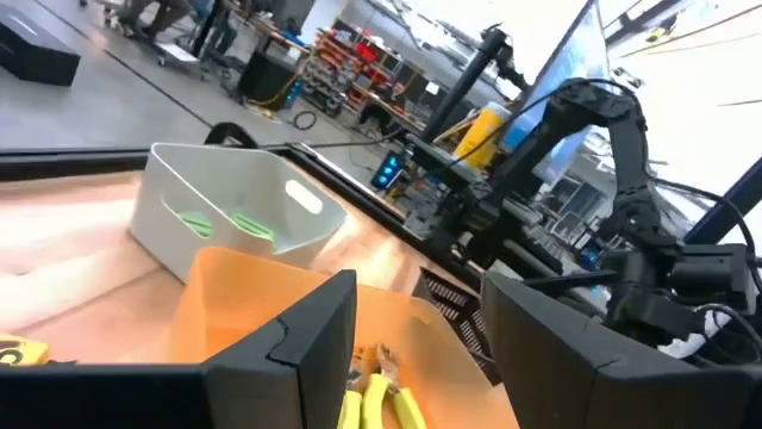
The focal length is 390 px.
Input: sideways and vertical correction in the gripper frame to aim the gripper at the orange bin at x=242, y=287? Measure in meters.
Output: Left by 0.125 meters and down by 0.103 meters
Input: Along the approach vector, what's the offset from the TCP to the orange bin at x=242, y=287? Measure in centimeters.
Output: 17.6 centimeters
